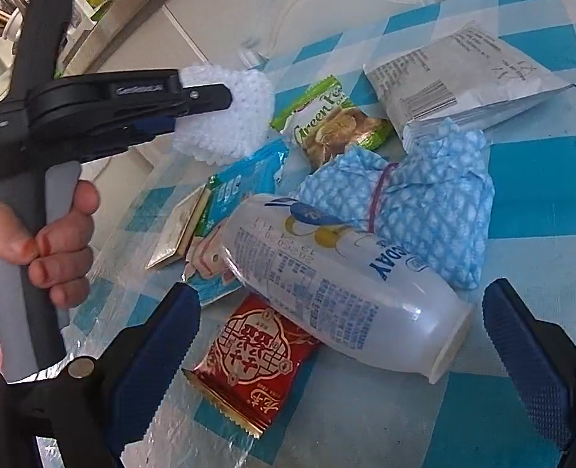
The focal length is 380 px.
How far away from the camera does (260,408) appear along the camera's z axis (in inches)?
5.50

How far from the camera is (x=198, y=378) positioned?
16.3 cm

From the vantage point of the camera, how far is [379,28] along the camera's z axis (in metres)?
0.322

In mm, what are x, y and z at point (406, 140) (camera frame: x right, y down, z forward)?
(52, -41, 160)

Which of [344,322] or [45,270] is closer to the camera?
[344,322]

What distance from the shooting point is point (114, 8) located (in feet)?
1.473

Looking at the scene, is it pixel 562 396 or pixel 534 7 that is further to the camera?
pixel 534 7

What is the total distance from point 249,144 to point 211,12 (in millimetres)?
283

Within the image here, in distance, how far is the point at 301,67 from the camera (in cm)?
36.5

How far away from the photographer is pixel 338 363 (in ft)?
0.486

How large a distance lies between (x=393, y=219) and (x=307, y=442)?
9.4 cm

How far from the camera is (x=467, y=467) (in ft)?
0.313

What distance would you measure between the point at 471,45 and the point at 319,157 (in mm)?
118

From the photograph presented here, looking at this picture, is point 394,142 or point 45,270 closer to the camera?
point 45,270

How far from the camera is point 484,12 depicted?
0.236 meters

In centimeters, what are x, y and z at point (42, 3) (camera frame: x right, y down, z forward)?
(-13.8, -11.3, 14.6)

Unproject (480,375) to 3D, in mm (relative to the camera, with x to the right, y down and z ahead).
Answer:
(62, 50, 111)

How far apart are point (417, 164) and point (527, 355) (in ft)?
0.273

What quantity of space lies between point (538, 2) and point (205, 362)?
12.76 inches

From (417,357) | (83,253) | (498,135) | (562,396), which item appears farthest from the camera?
(83,253)

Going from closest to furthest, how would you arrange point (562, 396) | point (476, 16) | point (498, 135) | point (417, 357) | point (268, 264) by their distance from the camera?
point (562, 396) < point (417, 357) < point (268, 264) < point (498, 135) < point (476, 16)

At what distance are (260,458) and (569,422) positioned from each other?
0.122 m

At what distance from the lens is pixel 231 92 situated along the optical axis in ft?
0.802
